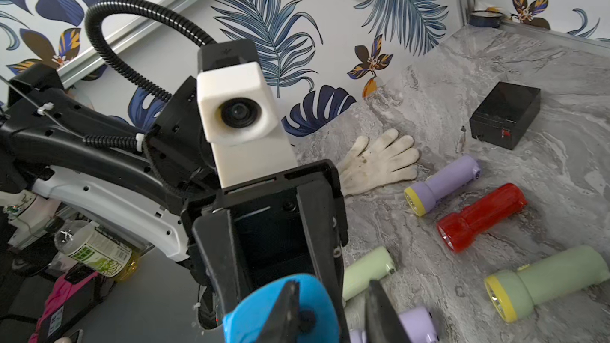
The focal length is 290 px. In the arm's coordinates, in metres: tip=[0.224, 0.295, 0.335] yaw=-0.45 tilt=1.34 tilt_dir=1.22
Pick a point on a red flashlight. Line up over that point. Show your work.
Red flashlight: pixel (460, 226)
Going straight down, the gripper lands at: (337, 298)
Gap right in the picture ≈ 0.062 m
Gap up in the picture ≈ 0.186 m
Picture right, in the arm's axes = (cos(yaw), sin(yaw)) = (cos(-0.45), sin(-0.45)) = (0.900, -0.435)
Picture up, in the arm's axes = (-sin(yaw), cos(yaw)) = (0.435, 0.900)
Move = gap right × picture right + gap up × picture up = 0.062 × (0.900, -0.435) + 0.186 × (0.435, 0.900) = (0.137, 0.140) m
Goal = tip + move = (0.224, 0.295) + (0.137, 0.140) = (0.361, 0.435) m
Distance to move = √(0.137² + 0.140²) = 0.196 m
Lined up before the move (within 0.02 m)? 0.196 ≥ 0.02, so no
